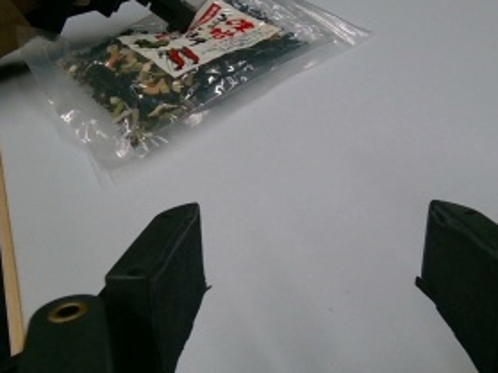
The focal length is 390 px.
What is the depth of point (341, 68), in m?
0.343
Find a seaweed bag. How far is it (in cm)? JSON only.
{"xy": [136, 88], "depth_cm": 31.2}
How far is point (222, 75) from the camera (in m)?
0.319
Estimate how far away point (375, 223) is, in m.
0.227
